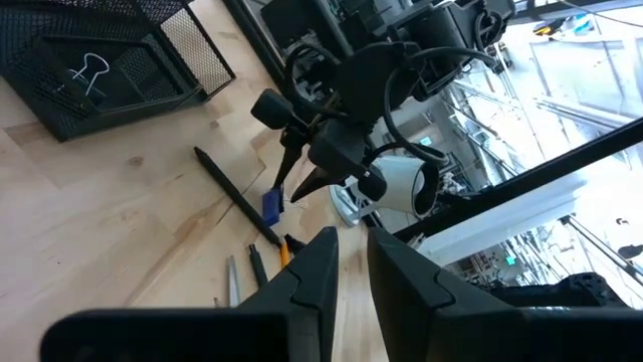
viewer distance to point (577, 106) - 106.0 inches.
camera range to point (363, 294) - 16.2 inches.
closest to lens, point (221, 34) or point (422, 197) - Point (221, 34).
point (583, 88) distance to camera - 105.4 inches.
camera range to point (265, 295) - 2.5 inches.
